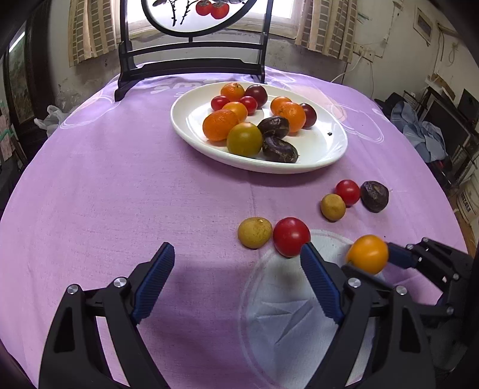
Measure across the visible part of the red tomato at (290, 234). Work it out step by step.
Actual size ~ 3.1 cm
Edge pixels: (277, 251), (302, 221)
Size in the image = sqrt((302 - 277)**2 + (251 - 221)**2) = 39 px
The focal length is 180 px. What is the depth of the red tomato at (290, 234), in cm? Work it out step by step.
Distance = focal length * actual size / size in the image = 180 * 3.1 / 39 = 14.3 cm
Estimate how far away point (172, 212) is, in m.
0.16
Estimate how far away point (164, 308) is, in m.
0.11
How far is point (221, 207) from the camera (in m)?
0.17
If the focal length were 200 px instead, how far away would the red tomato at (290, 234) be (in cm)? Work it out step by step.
Distance = focal length * actual size / size in the image = 200 * 3.1 / 39 = 15.9 cm
